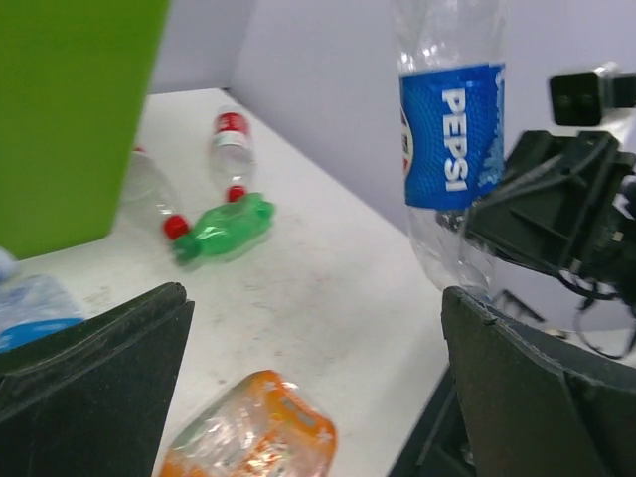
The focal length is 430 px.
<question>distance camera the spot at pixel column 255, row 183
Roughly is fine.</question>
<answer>I'd say 0.74 meters.</answer>
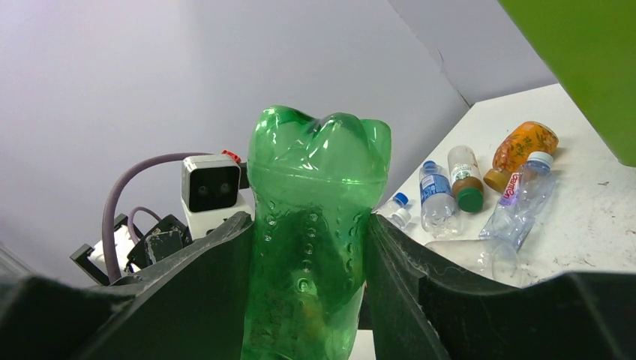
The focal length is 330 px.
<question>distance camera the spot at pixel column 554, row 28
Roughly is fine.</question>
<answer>I'd say 0.34 meters.</answer>
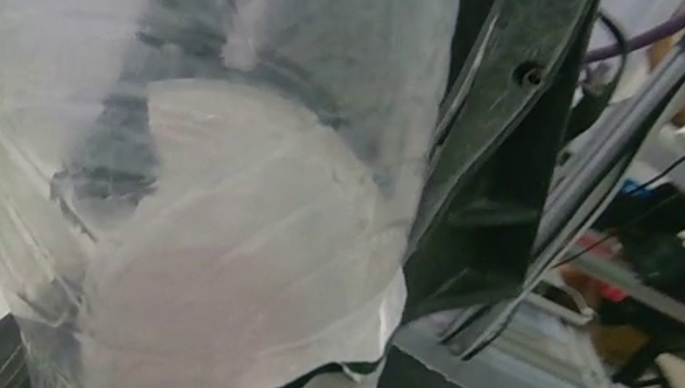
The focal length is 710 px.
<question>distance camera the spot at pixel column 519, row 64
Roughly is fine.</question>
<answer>I'd say 0.20 meters.</answer>
